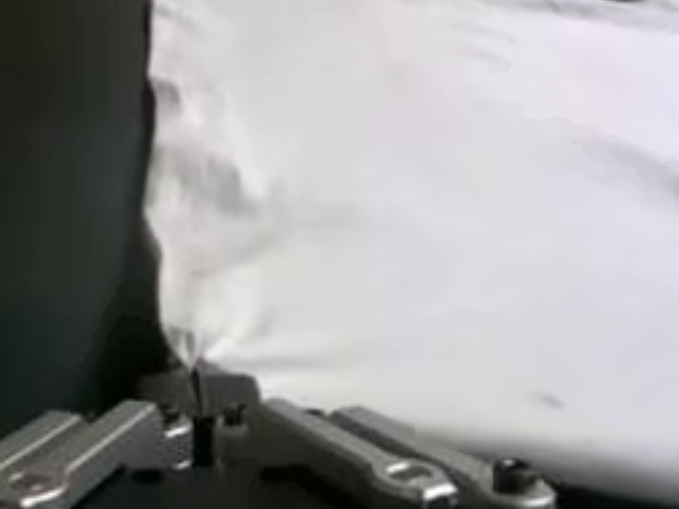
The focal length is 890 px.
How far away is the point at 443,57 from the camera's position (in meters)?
0.521

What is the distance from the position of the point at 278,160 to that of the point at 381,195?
1.79 inches

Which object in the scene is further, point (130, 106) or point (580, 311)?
point (130, 106)

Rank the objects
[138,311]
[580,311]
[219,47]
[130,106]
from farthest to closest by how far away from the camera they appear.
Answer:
[219,47] > [130,106] > [580,311] > [138,311]

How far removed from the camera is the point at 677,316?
368 mm

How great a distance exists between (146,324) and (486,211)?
0.543ft

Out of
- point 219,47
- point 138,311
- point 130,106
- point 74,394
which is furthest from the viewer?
point 219,47

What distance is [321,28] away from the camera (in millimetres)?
516

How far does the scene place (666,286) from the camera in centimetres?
38.5

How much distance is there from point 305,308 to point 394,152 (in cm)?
13.5

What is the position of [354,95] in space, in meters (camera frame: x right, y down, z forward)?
(0.007, -0.081, 0.455)

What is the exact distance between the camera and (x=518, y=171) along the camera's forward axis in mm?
434

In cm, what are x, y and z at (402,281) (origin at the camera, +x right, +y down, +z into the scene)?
(2.1, 0.9, 33.6)

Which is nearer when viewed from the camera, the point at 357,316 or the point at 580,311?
the point at 357,316

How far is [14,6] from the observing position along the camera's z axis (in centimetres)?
46.1

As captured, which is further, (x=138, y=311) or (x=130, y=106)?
(x=130, y=106)

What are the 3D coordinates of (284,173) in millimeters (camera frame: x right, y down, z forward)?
(-24, -34, 376)

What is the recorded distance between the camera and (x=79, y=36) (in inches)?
17.73

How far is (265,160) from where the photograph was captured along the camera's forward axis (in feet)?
1.246

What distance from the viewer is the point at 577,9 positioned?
2.073ft

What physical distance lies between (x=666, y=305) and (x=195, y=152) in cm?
19.3

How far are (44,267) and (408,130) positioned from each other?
203mm

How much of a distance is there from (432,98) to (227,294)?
21.6cm
